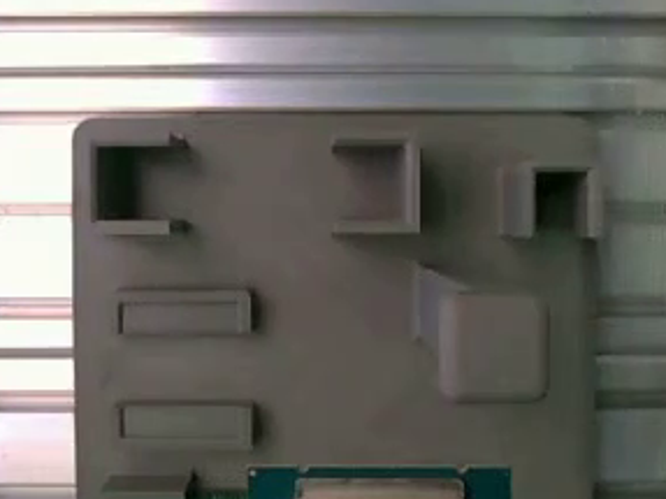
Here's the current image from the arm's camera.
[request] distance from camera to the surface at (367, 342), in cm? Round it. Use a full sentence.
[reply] Seen from the camera, the surface at (367, 342) lies at a depth of 39 centimeters.
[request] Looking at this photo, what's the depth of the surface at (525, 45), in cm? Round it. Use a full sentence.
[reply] The range from the camera to the surface at (525, 45) is 39 centimeters.
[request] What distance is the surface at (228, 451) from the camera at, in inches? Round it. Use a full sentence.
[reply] Along the camera's viewing axis, the surface at (228, 451) is 15 inches out.
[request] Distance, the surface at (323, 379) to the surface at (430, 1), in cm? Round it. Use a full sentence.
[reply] Between the surface at (323, 379) and the surface at (430, 1), the distance is 16 centimeters.
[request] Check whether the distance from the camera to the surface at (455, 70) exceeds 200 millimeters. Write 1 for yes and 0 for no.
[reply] 1
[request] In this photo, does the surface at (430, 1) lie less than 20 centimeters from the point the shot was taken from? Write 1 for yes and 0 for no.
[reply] 0
